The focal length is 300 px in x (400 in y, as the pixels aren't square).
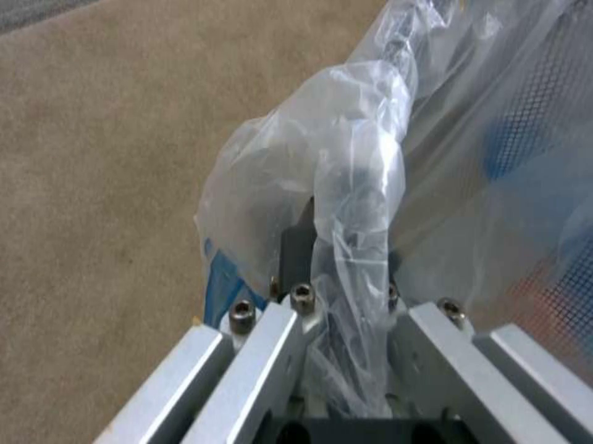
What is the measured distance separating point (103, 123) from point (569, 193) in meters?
0.60

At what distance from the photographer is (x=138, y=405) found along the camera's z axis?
0.07 m

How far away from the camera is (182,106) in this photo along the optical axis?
583 mm

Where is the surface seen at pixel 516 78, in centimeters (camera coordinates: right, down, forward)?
(13.2, -6.6, 17.9)

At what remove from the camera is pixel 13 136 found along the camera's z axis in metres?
0.44

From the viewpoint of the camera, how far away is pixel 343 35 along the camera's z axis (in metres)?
0.93

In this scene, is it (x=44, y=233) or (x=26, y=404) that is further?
(x=44, y=233)

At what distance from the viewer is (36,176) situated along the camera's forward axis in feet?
1.42

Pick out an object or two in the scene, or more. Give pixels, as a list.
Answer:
- crinkled liner (333, 185)

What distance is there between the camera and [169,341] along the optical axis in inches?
16.94

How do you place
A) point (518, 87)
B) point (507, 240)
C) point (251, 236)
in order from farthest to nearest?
point (507, 240), point (518, 87), point (251, 236)

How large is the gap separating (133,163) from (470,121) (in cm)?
49.4

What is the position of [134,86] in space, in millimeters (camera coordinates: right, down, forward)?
(-301, -193, 554)

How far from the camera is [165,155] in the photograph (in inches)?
20.91

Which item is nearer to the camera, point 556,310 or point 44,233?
point 556,310

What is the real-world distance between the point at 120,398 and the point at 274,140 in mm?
382

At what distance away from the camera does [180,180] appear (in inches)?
20.70

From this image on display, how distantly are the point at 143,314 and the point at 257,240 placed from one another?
0.35m
